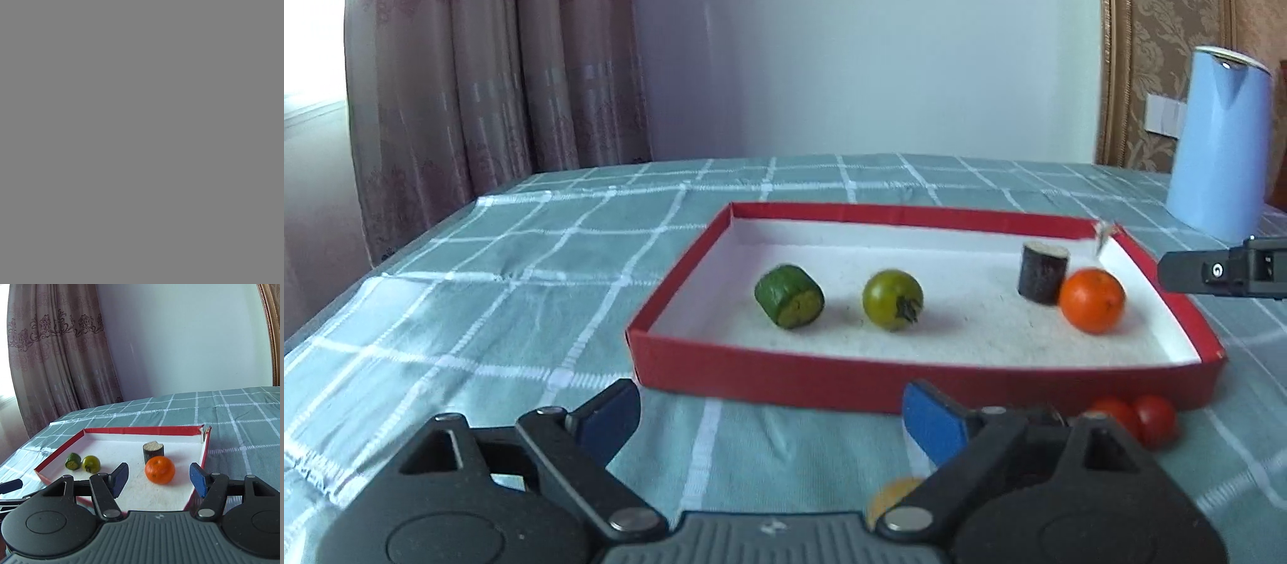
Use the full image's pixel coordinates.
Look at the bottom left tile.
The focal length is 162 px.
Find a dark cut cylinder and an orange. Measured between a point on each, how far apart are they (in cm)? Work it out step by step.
Dark cut cylinder: pixel (153, 452), depth ≈ 25.6 cm
Orange: pixel (159, 469), depth ≈ 21.7 cm
Offset in the image plane ≈ 2.1 cm
Depth offset = 25.6 - 21.7 = 3.9 cm
Total distance = sqrt(offset in the image plane^2 + depth offset^2) = sqrt(2.1^2 + 3.9^2) = 4.4 cm
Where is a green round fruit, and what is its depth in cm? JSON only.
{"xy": [91, 463], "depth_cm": 26.7}
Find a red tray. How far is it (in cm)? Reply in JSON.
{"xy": [59, 454], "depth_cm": 33.3}
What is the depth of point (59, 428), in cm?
57.2
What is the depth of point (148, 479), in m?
0.229
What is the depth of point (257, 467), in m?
0.209
